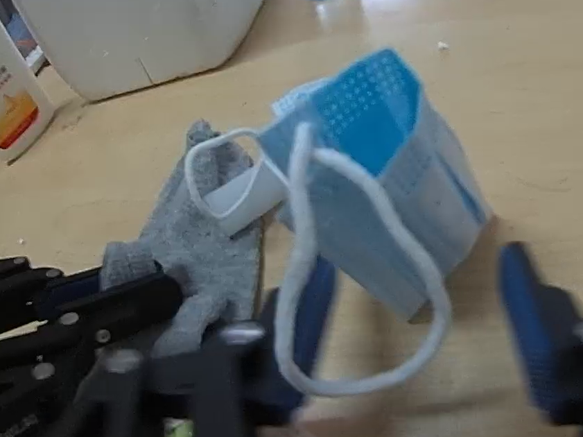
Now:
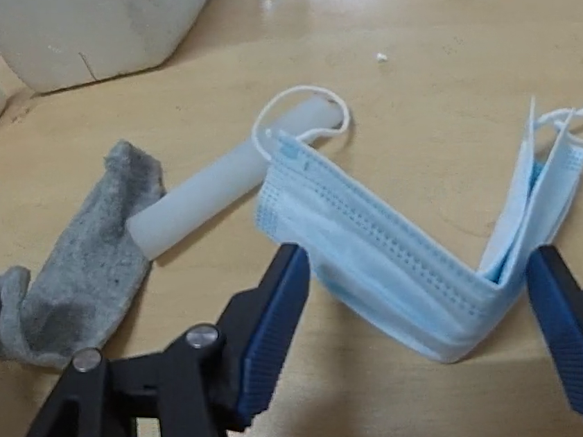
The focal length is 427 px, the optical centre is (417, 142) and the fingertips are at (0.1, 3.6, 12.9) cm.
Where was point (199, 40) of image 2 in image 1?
[256, 43]
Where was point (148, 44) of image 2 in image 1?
[209, 46]
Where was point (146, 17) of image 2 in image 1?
[208, 19]
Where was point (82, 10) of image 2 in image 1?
[141, 13]
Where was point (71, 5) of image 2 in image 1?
[130, 9]
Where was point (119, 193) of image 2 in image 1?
[212, 162]
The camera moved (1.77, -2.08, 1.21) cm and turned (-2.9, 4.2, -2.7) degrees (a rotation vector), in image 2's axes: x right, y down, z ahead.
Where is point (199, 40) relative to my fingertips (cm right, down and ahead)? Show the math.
Match in image 1: (256, 43)
Lens distortion: too large to triangulate
Estimated depth ≈ 25.8 cm
Right of the camera ≈ -14.9 cm
Down from the camera ≈ -6.9 cm
Offset = (right, down, depth) - fingertips = (-14.9, -6.9, 25.8) - (0.1, 3.6, 12.9) = (-15.0, -10.5, 12.9) cm
Between the fingers? no
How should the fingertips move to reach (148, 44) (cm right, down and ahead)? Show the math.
Match in image 1: (209, 46)
Lens distortion: too large to triangulate
Estimated depth ≈ 22.6 cm
Right of the camera ≈ -17.1 cm
Down from the camera ≈ -6.2 cm
Offset = (right, down, depth) - fingertips = (-17.1, -6.2, 22.6) - (0.1, 3.6, 12.9) = (-17.2, -9.8, 9.7) cm
Between the fingers? no
